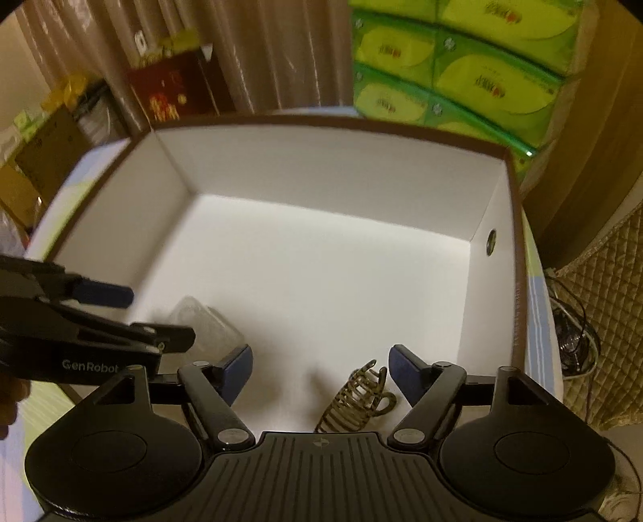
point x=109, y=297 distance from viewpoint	0.189m.
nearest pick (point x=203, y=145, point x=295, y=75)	Point x=203, y=145.
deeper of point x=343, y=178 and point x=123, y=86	Point x=123, y=86.
